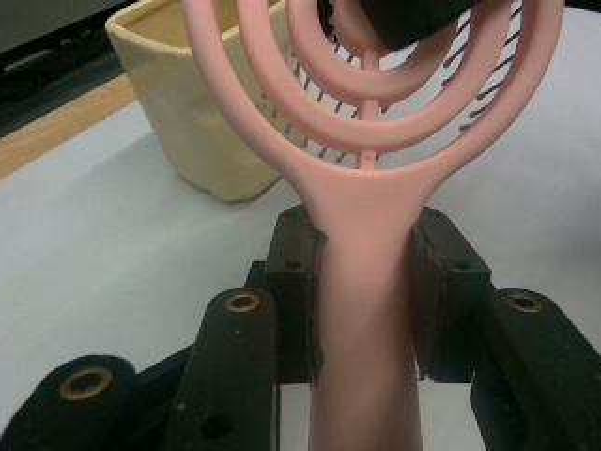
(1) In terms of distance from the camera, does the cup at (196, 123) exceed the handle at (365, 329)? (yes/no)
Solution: yes
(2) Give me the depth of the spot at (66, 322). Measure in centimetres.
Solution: 23.8 cm
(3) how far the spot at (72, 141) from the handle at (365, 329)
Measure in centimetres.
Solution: 35.6 cm
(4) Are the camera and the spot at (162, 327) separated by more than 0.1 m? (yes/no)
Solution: yes
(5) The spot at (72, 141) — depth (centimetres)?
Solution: 35.4 cm
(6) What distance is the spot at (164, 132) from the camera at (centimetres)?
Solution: 26.0 cm
